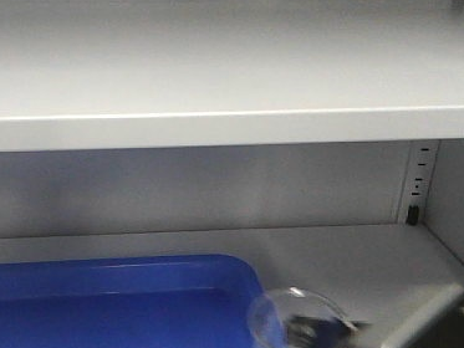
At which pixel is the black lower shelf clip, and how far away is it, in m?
(413, 210), 0.781 m
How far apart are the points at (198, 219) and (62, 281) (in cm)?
21.5
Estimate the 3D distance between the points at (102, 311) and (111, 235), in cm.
15.8
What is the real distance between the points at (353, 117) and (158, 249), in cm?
42.1
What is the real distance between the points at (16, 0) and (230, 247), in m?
0.365
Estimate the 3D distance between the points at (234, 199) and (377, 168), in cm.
18.3
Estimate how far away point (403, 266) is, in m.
0.700
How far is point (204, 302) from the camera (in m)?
0.630
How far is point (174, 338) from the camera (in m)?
0.579
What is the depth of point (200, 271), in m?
0.640
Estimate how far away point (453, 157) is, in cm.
70.9
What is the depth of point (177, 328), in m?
0.590
